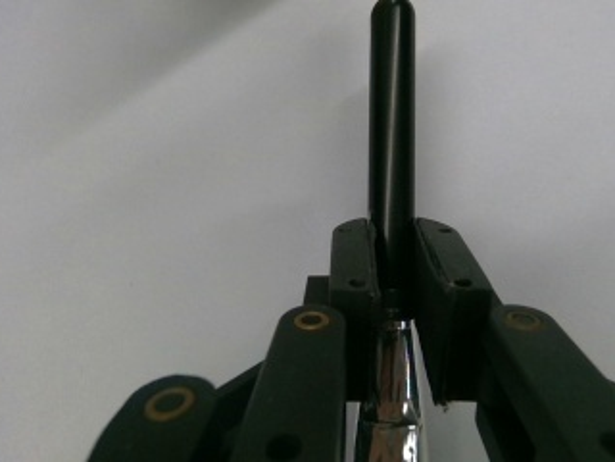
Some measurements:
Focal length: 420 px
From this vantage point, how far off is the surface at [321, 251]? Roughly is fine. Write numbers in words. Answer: One hundred twenty-nine millimetres.
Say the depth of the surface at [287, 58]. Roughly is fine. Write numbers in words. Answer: One hundred thirty-nine millimetres.
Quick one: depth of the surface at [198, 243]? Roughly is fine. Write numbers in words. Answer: One hundred thirty-seven millimetres.
